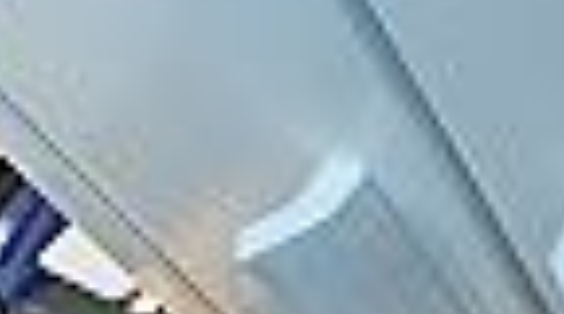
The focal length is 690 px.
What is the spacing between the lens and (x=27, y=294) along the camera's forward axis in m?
1.368

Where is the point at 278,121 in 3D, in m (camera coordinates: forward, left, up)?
(0.180, 0.000, 0.009)

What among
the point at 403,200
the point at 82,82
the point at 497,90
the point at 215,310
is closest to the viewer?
the point at 497,90

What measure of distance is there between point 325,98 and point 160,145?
12.4cm

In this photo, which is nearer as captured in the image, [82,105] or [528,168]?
[528,168]

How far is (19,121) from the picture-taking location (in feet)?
1.251

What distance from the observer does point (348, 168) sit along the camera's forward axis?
6.45 inches

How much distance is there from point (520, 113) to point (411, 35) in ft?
0.076

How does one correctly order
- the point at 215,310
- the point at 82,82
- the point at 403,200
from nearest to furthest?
the point at 403,200, the point at 82,82, the point at 215,310

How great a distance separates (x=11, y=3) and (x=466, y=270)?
0.179m

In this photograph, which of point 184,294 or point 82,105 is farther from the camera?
point 184,294

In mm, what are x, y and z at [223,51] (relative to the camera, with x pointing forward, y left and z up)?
(169, 13, 26)

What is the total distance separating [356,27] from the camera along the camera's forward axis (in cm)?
12.6

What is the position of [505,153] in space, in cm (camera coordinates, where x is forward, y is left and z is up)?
(12.1, -4.1, 0.1)

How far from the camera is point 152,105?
9.32 inches

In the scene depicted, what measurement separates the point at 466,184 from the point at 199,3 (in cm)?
7.2

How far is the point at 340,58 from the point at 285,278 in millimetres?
55

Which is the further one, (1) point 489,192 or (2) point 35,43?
(2) point 35,43

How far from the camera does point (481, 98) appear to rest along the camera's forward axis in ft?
0.375

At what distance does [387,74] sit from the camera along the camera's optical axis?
0.130 m

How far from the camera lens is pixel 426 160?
0.142 meters

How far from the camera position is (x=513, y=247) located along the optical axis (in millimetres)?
147
